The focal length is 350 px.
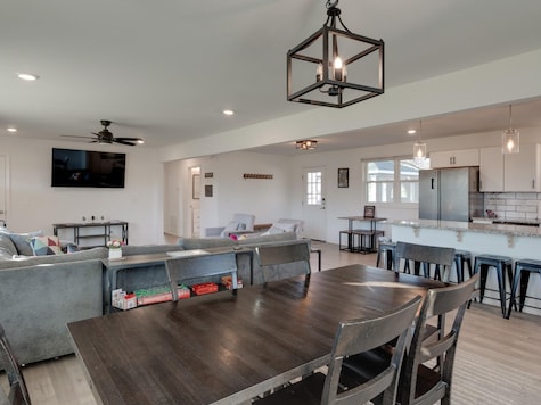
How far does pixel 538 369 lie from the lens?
8.33 feet

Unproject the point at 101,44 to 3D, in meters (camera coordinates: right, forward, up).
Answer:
(-1.25, 2.67, 1.18)

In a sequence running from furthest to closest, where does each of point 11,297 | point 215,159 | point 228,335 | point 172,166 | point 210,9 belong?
point 172,166
point 215,159
point 11,297
point 210,9
point 228,335

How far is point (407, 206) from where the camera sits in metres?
7.49

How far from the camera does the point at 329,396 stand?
1.04 m

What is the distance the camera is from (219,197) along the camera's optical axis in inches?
349

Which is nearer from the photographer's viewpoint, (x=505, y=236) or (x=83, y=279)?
(x=83, y=279)

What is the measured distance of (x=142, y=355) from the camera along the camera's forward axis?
1.26 meters

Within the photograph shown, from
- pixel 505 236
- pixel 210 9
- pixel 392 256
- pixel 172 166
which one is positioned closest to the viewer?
pixel 210 9

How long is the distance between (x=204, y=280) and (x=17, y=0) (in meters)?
2.64

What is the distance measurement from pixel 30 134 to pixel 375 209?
7.21 metres

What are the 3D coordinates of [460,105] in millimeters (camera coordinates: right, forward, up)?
(1679, 2967, 859)

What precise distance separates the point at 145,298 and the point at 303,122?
2867 millimetres

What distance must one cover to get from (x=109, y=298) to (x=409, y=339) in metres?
2.45

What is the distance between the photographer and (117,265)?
2.89 metres

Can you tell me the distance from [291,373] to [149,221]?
26.6 feet

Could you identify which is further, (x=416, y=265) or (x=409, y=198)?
(x=409, y=198)

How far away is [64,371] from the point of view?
2749 millimetres

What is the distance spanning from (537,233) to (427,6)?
2855mm

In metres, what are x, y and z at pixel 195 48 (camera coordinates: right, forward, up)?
(-0.56, 2.69, 1.18)

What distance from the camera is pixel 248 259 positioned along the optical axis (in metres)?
3.87

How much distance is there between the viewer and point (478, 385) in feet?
7.71

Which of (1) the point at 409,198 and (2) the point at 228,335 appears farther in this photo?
(1) the point at 409,198
